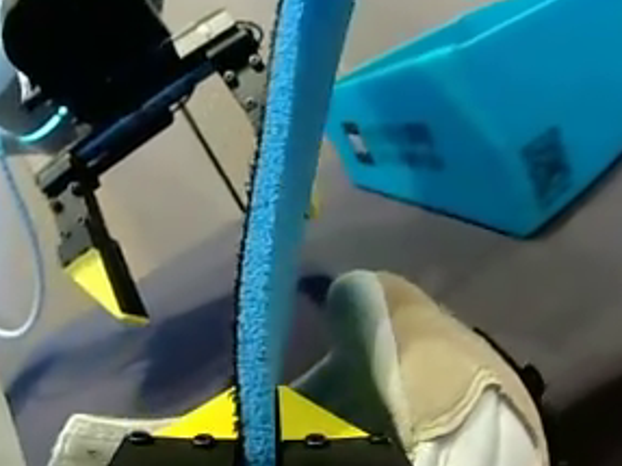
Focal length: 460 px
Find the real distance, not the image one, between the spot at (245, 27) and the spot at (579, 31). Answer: 25.7 cm
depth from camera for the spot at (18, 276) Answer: 161.3 cm
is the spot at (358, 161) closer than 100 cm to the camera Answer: Yes
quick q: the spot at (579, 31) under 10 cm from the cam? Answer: No
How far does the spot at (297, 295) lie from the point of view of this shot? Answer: 41.5 cm
